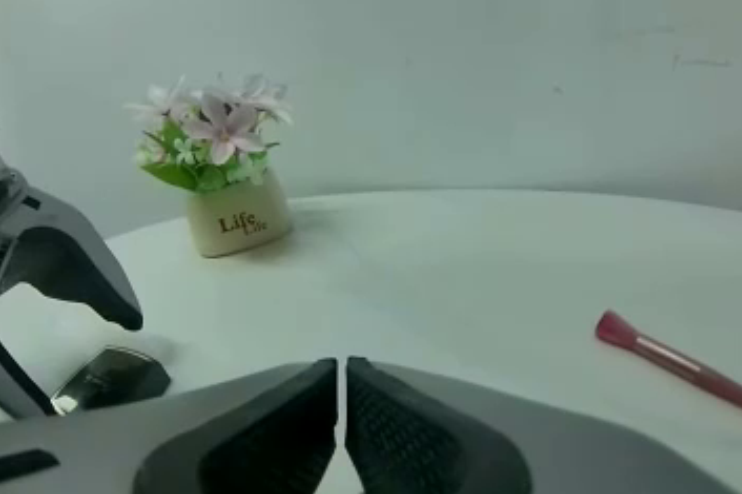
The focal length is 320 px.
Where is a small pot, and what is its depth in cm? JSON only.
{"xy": [236, 217], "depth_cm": 33.6}
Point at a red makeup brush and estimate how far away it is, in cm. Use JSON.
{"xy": [610, 331], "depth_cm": 15.1}
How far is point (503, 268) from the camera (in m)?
0.24
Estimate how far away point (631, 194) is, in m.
0.33
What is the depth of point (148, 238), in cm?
43.9
